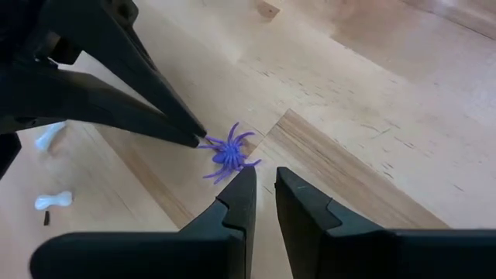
> Reading the image from its top edge downward, does the spider located at column 229, row 157 come after the white bone located at column 60, row 200?
no
> If a spotlight sweeping sideways lit the white bone located at column 60, row 200 first and then the spider located at column 229, row 157, which way was it moving, right or left?
right
> Trimming a strip off just one side edge, which side, left or right, would you crop to cut out the spider located at column 229, row 157 but keep the white bone located at column 60, row 200?
right
